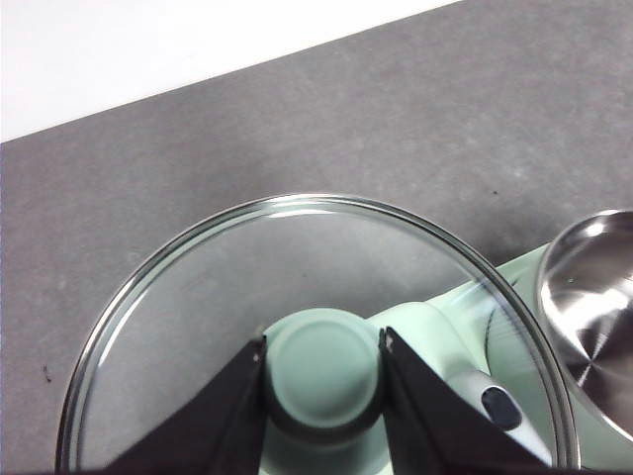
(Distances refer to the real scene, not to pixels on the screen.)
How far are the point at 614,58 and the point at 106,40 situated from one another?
606mm

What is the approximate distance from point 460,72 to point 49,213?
1.615 feet

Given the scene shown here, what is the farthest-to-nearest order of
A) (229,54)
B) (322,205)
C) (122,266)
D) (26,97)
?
(229,54) → (26,97) → (122,266) → (322,205)

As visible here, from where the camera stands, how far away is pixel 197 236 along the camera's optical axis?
16.1 cm

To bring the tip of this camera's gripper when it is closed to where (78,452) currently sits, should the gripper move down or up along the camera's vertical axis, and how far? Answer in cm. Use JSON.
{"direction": "down", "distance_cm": 3.3}

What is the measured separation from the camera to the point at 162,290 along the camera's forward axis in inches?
6.16

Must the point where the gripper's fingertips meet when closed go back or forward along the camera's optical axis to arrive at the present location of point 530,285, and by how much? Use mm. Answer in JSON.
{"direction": "forward", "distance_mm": 160}

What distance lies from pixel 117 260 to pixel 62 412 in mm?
319

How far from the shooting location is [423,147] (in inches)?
19.81

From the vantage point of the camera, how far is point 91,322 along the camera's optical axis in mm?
399

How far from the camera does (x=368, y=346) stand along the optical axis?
4.19 inches

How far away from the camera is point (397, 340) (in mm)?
110

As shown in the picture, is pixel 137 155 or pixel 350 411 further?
pixel 137 155

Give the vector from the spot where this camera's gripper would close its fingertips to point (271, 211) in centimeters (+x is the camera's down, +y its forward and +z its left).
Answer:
(-4.0, 4.6, 2.1)

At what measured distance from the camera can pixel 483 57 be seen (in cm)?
57.6

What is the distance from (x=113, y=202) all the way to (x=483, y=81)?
45.0cm

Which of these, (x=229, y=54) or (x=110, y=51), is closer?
(x=110, y=51)

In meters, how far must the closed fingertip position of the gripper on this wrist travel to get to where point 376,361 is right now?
0.021

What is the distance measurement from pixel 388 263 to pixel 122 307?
0.277m

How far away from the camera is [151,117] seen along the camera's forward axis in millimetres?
521

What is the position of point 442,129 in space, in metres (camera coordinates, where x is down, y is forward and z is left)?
(-0.125, 0.517, -0.136)

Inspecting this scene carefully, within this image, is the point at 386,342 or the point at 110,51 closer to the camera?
the point at 386,342

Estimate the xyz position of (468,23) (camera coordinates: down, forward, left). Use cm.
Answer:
(-29.0, 61.0, -19.5)

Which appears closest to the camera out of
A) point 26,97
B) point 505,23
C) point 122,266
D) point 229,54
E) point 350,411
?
point 350,411

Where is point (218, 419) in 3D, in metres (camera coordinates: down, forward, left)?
(0.032, 0.081, 0.019)

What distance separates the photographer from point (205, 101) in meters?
0.537

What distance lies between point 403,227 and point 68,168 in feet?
1.439
